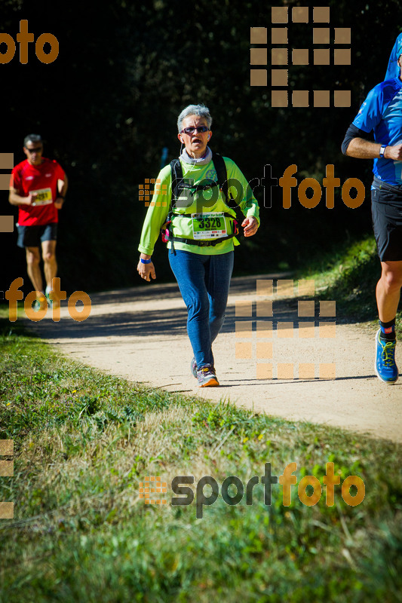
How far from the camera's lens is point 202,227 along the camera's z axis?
9742 mm

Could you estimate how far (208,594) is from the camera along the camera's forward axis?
16.3 feet

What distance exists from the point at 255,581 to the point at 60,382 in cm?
614

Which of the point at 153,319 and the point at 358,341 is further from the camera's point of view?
the point at 153,319

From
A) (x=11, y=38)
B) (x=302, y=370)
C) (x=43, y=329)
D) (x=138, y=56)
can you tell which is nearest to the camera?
(x=302, y=370)

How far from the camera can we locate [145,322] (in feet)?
62.9

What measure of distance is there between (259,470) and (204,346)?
144 inches

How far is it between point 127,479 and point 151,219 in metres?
3.00

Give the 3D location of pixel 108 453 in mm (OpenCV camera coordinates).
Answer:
(-554, 914, 7992)

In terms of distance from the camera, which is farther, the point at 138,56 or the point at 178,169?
the point at 138,56

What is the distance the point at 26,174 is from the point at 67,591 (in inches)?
529

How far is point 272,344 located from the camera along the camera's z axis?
13.3 m

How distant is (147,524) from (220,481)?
43 centimetres

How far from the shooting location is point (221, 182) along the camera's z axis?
9.77 m

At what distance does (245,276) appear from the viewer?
34500 millimetres

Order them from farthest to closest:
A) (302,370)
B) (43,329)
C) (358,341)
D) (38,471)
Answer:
(43,329) > (358,341) > (302,370) > (38,471)

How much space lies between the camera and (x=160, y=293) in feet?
92.9

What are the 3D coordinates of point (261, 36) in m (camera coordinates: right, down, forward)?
(1.85, -8.13, 40.75)

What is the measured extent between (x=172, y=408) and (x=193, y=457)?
1.51 meters

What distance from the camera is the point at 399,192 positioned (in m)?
8.77

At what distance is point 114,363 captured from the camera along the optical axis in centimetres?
1259

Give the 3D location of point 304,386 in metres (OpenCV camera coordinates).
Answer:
(0.76, 0.62, 9.75)

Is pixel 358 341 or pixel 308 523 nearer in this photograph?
pixel 308 523
